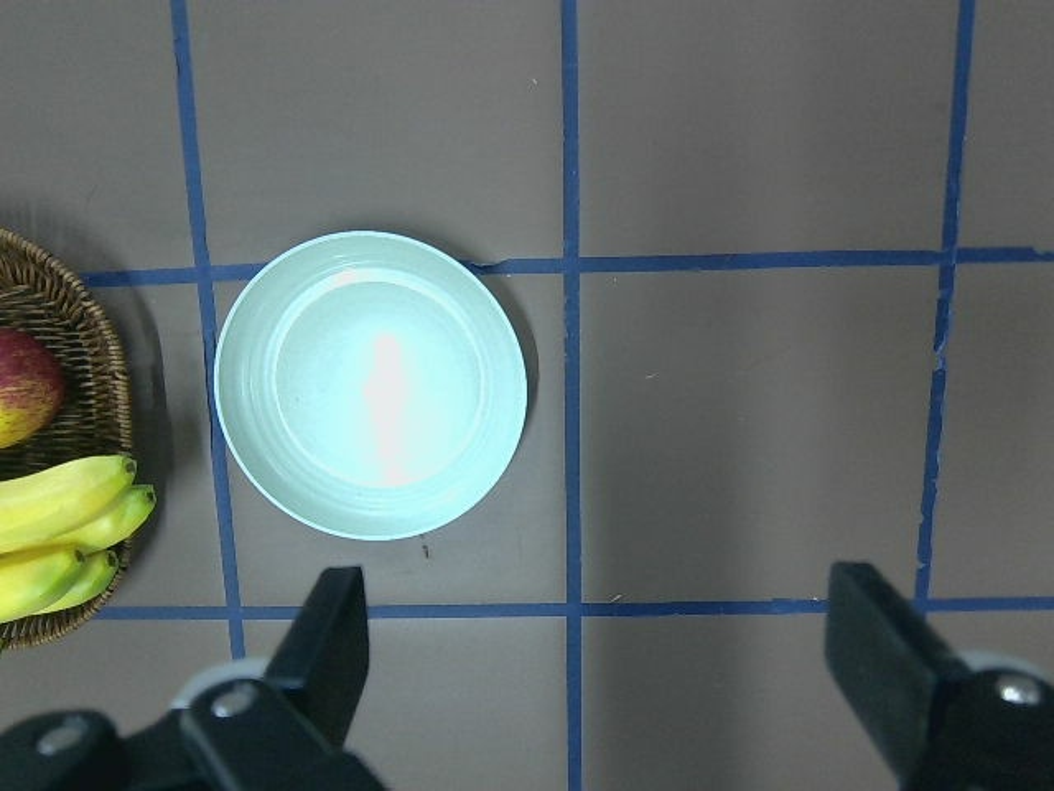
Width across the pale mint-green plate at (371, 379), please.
19.6 cm
